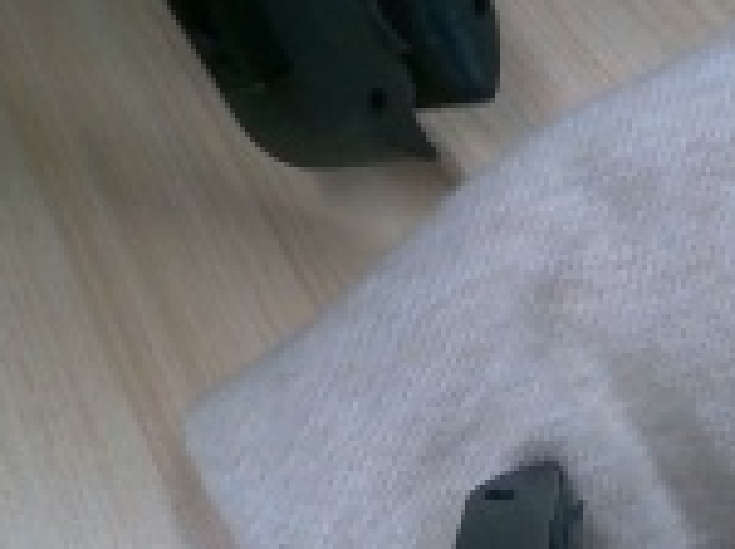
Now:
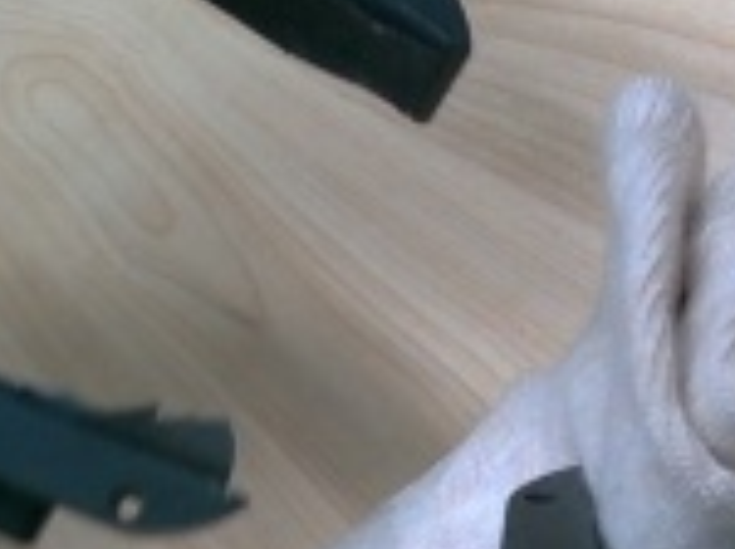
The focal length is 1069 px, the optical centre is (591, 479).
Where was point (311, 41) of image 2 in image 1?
moved
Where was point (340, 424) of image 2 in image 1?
[342, 197]
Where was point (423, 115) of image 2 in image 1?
moved
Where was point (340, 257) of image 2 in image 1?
hidden
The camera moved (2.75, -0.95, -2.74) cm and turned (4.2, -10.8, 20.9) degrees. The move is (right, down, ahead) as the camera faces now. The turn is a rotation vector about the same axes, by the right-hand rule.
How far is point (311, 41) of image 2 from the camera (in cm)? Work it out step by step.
Same point in image 1: it moved, so can't triangulate
Depth ≈ 13.1 cm
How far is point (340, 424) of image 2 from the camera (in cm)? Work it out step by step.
Same point in image 1: (342, 197)
Lens distortion: small
Without the rotation = (342, 197) rotated by (-4.2, 10.8, -20.9) degrees = (480, 352)
Parallax in x = 480 − 340 = 140 px
Pixels from centre = 480 − 591 = -111 px
Depth = (focal length × move right − pixels from centre × move ahead) ÷ parallax = (1069 × 2.75 − (-111) × (-2.74)) ÷ 140 = (2939.75 − 304.14) ÷ 140 = 2635.61 ÷ 140 = 18.8 cm
